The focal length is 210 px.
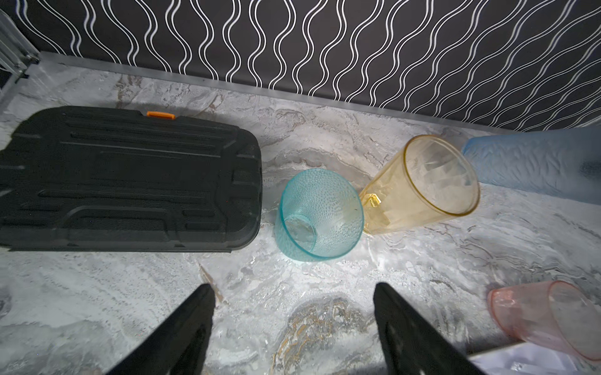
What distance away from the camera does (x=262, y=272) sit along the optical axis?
26.2cm

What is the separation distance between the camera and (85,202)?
0.193 metres

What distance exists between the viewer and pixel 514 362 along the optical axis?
0.280m

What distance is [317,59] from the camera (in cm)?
37.8

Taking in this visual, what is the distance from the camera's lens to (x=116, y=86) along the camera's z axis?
1.068ft

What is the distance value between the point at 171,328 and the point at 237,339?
20.2 centimetres

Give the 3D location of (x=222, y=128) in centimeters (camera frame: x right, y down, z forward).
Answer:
(-9.0, -5.6, 25.8)

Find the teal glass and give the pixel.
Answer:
(321, 215)

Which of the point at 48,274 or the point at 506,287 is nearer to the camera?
the point at 48,274

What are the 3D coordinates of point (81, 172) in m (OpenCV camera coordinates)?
(-0.207, -0.004, 0.203)

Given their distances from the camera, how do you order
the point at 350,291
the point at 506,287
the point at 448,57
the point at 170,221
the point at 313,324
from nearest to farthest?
the point at 170,221
the point at 313,324
the point at 350,291
the point at 506,287
the point at 448,57

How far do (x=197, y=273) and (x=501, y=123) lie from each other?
2.390 feet

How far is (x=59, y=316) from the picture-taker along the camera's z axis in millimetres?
206

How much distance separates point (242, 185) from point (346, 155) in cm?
20.4

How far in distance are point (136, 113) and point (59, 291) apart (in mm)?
189

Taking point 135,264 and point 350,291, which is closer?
point 135,264

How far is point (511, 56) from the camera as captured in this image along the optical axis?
1.250 ft

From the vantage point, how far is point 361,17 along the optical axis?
32.6cm
